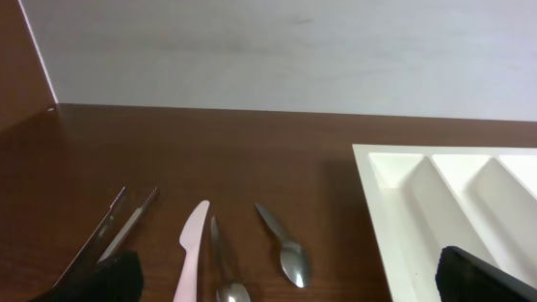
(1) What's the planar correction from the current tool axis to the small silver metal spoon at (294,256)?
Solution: right: 0.002 meters and down: 0.139 meters
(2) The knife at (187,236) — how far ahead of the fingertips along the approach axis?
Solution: approximately 0.187 meters
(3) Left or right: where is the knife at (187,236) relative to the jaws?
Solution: left
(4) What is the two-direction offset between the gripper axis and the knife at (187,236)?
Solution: left: 0.111 meters and down: 0.152 meters
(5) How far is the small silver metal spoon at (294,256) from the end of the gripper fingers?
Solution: approximately 0.202 meters
